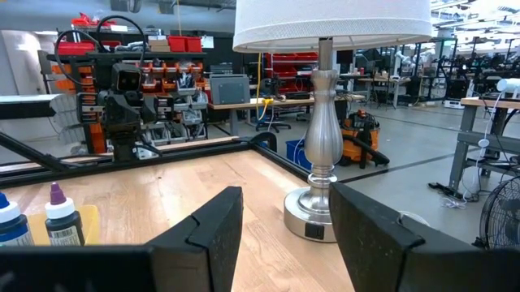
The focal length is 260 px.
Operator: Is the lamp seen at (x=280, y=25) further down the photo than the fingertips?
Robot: No
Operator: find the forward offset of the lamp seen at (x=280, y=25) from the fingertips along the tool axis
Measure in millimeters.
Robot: 193 millimeters
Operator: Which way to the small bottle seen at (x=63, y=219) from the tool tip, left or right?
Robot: Left
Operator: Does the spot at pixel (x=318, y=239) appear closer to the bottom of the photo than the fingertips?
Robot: Yes
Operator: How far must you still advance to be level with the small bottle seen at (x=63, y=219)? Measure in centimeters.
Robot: 16 centimeters
